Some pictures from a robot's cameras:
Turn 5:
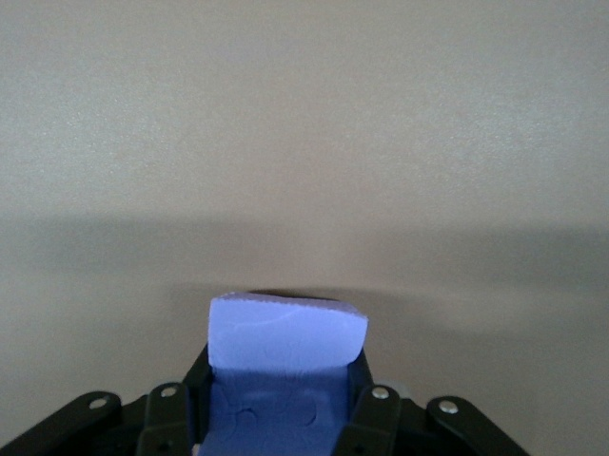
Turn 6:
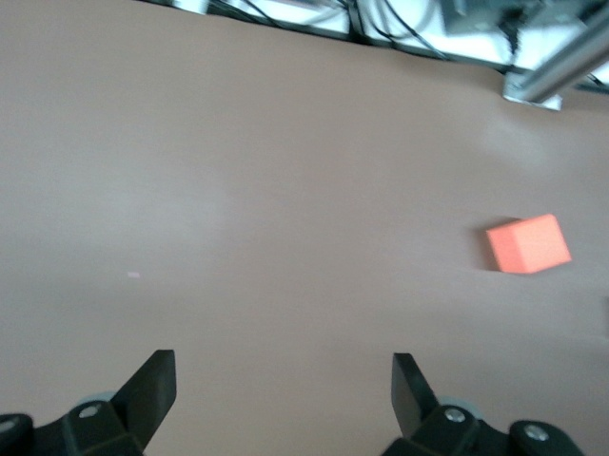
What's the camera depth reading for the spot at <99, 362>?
Depth: 50.6cm.
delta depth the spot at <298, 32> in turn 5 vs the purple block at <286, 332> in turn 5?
5.0cm.
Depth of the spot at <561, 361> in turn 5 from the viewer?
It's about 19.3cm away.
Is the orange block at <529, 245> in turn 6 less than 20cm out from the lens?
No
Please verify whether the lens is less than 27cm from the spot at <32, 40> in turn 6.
No
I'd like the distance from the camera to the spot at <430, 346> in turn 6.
51.6cm or so.
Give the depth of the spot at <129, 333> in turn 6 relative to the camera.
51.0cm from the camera.
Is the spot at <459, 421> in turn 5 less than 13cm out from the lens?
Yes
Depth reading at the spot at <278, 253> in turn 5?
The depth is 19.1cm.
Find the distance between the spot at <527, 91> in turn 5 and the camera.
That's 17.8cm.
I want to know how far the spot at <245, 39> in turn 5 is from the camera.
The spot at <245, 39> in turn 5 sits about 18.0cm away.
